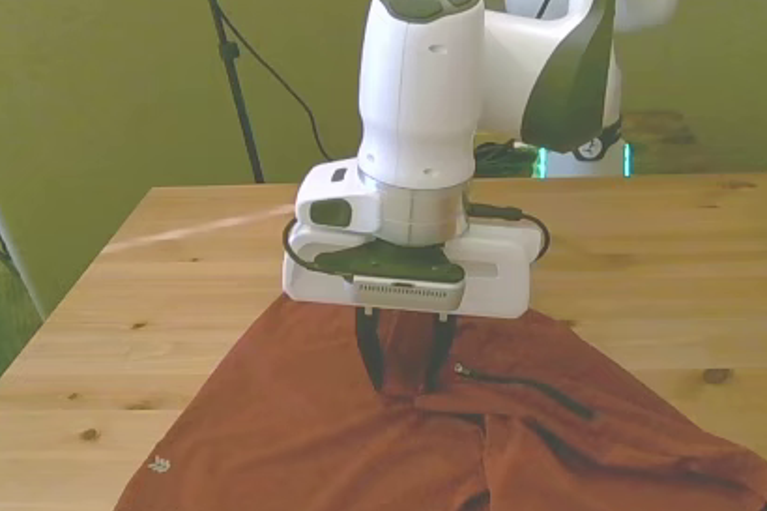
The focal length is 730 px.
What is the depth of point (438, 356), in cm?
63.4
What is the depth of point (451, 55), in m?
0.475
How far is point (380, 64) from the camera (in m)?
0.482
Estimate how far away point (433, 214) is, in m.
0.530
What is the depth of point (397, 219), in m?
0.530
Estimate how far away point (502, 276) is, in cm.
58.3
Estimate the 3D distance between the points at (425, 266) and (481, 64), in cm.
16.9
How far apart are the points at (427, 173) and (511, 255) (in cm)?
10.4
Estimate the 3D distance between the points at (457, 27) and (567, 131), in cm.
12.7
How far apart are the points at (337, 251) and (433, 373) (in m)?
0.146
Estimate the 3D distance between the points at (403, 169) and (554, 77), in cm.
13.1
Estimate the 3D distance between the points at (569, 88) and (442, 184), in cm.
11.7
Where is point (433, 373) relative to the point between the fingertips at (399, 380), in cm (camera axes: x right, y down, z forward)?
3.2, -1.0, -1.9
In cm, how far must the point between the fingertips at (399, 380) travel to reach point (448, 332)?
8.0
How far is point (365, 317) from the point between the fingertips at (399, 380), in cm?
8.3
